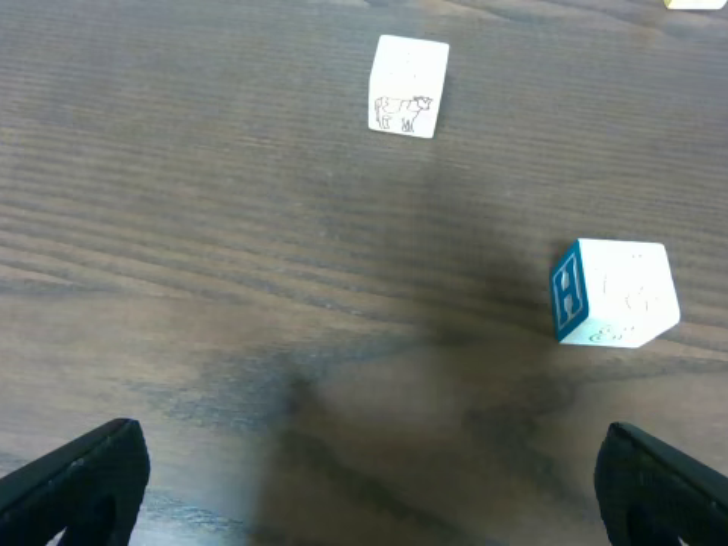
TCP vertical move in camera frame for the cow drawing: up
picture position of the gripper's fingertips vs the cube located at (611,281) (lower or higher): lower
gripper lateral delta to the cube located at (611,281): right 8.3 cm
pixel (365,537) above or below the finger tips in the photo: below
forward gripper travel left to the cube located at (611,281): 7.7 cm
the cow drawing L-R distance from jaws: right 1.3 cm
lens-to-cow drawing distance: 21.5 cm
